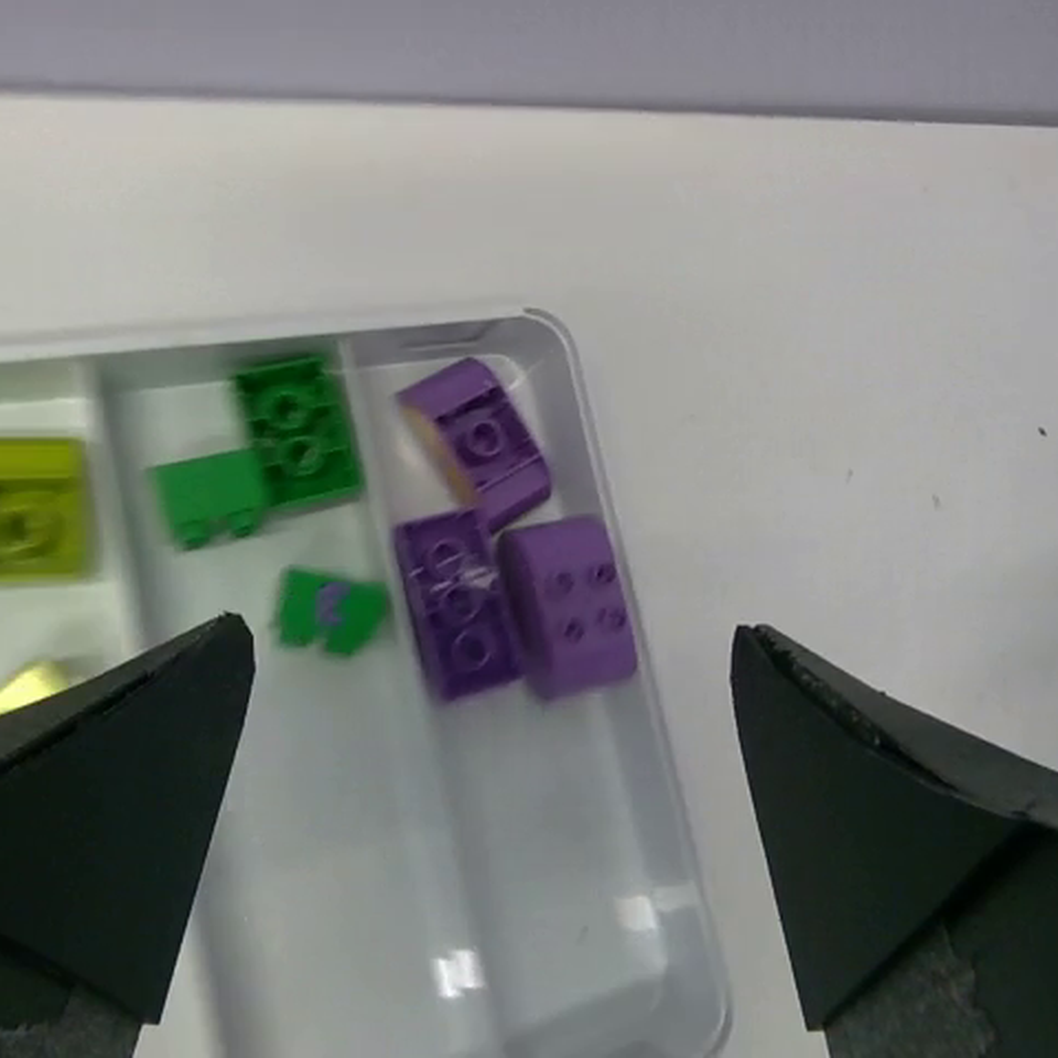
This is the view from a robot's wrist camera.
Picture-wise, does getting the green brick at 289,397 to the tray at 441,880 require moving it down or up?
down
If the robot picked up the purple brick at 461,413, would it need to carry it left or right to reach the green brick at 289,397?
left
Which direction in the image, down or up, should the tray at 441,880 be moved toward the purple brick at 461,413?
up
